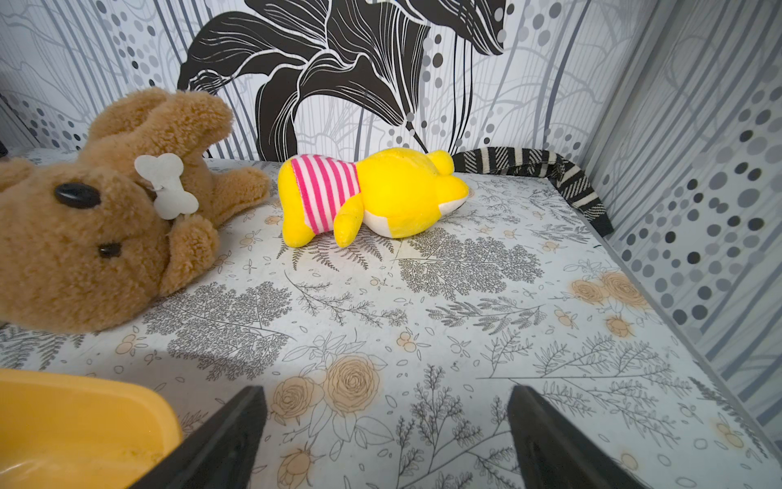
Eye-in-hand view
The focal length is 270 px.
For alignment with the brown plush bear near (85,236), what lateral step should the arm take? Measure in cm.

Left by 20.2 centimetres

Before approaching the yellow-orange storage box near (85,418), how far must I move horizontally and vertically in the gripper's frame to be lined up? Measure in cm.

Left by 15.6 centimetres, down by 4.9 centimetres

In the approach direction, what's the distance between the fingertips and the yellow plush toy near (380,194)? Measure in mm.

About 203 millimetres

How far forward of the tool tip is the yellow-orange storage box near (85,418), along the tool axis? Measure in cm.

About 2.4 centimetres

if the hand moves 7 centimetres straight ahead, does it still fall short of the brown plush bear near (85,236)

Yes

